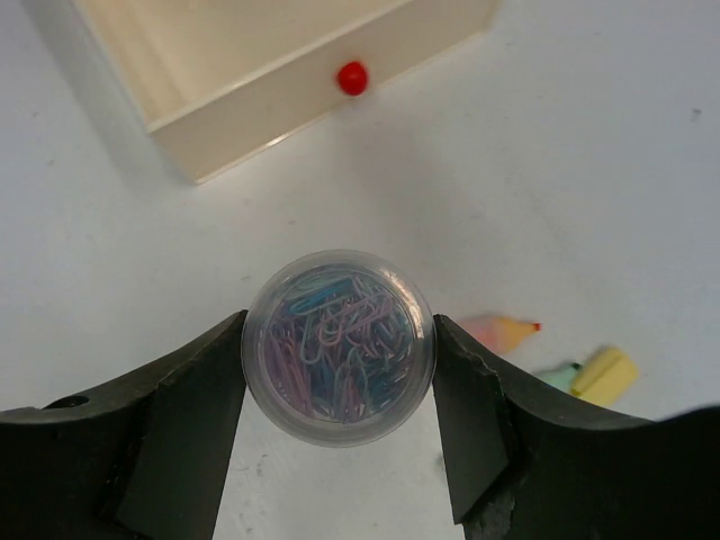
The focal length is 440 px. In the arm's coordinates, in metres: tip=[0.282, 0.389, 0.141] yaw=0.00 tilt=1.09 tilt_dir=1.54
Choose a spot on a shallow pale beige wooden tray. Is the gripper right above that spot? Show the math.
Shallow pale beige wooden tray: pixel (276, 68)
Spot straight below the gripper: (341, 325)
Offset right in the image ≈ -0.033 m
Offset up in the image ≈ 0.127 m
Image right, in the arm's axes = (cos(yaw), sin(yaw)) = (cos(0.00), sin(0.00)) = (1.000, 0.000)
Image up, in the arm's axes = (-sin(yaw), cos(yaw)) = (0.000, 1.000)
Move = offset right × image right + offset up × image up = -0.033 × (1.000, 0.000) + 0.127 × (0.000, 1.000) = (-0.033, 0.127) m
Target = tip + move = (0.282, 0.389) + (-0.033, 0.127) = (0.249, 0.516) m
Length of the move = √((-0.033)² + 0.127²) = 0.131 m
Lined up (within 0.02 m)? 0.131 ≥ 0.02, so no
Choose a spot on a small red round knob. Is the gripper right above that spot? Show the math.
Small red round knob: pixel (353, 78)
Spot straight below the gripper: (341, 325)
Offset right in the image ≈ 0.006 m
Offset up in the image ≈ 0.146 m
Image right, in the arm's axes = (cos(yaw), sin(yaw)) = (cos(0.00), sin(0.00)) = (1.000, 0.000)
Image up, in the arm's axes = (-sin(yaw), cos(yaw)) = (0.000, 1.000)
Move = offset right × image right + offset up × image up = 0.006 × (1.000, 0.000) + 0.146 × (0.000, 1.000) = (0.006, 0.146) m
Target = tip + move = (0.282, 0.389) + (0.006, 0.146) = (0.288, 0.535) m
Length of the move = √(0.006² + 0.146²) = 0.146 m
Lined up (within 0.02 m)? 0.146 ≥ 0.02, so no
